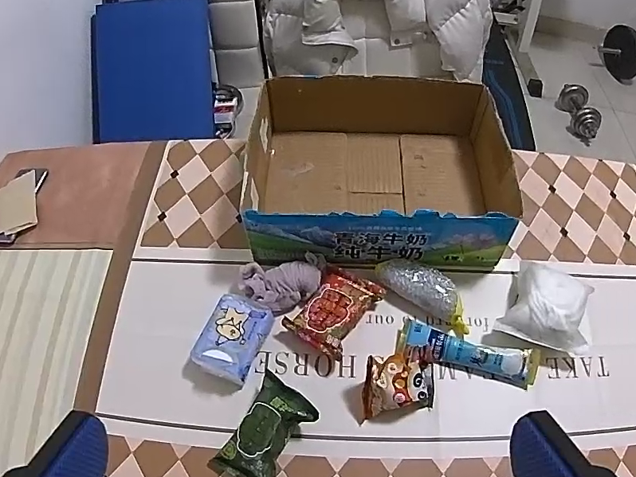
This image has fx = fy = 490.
1. Ignore everything else; how wide is the cardboard box at pixel 364,169? Report lengths in m. A rough figure will do. Digits only.
0.38
2. Ignore everything else; how wide is the blue packet at pixel 235,331? Report lengths in m. A rough figure will do. Digits only.
0.08
3. how far away is the blue packet at pixel 235,331 from the camera in this shot
Report lengths in m. A rough figure will do. Digits only.
0.60
4. Give me the depth of the cardboard box at pixel 364,169. Report lengths in m. A rough figure will do. Digits only.
0.74
